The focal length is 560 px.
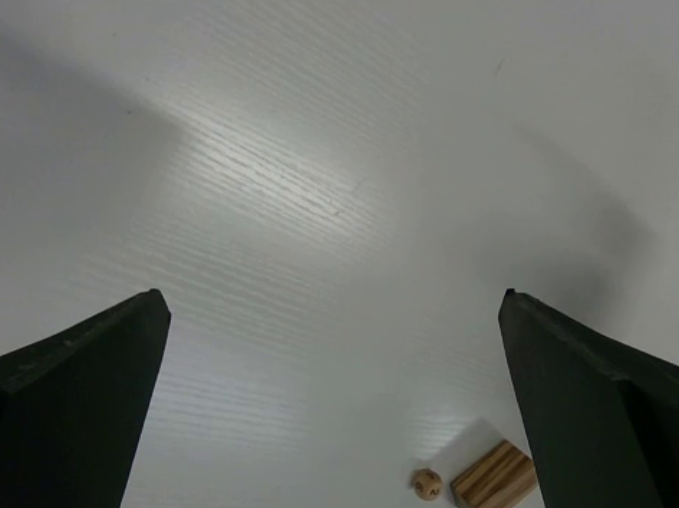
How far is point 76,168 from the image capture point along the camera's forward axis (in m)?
0.237

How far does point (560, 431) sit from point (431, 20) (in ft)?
0.822

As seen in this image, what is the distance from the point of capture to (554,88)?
357 mm

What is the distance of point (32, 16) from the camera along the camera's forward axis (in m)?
0.213

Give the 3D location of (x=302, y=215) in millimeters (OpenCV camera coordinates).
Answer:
(-19, -20, 296)

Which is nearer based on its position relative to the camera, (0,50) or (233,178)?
(0,50)

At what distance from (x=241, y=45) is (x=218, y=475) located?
230 mm

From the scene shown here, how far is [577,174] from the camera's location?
1.289 feet

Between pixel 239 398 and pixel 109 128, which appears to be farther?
pixel 239 398

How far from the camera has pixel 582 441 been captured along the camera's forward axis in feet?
0.310

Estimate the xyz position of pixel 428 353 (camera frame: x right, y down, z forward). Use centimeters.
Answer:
(5.9, 6.6, 37.4)

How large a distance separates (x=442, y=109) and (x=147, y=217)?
173 mm

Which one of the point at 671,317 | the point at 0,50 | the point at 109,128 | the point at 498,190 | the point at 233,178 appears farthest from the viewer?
the point at 671,317

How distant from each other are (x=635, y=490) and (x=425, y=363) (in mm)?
301

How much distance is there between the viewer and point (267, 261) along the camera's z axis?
0.294 meters

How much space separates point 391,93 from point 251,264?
0.385 ft

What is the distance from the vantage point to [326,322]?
325 millimetres

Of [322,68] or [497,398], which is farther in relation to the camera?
[497,398]

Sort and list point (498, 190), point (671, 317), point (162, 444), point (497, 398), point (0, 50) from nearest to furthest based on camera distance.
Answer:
point (0, 50) < point (162, 444) < point (498, 190) < point (497, 398) < point (671, 317)

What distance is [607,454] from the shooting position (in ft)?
0.280

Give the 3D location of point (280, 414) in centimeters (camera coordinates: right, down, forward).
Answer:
(-3.4, 9.2, 32.9)

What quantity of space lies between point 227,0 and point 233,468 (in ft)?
0.809

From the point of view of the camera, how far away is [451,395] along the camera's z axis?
0.398m
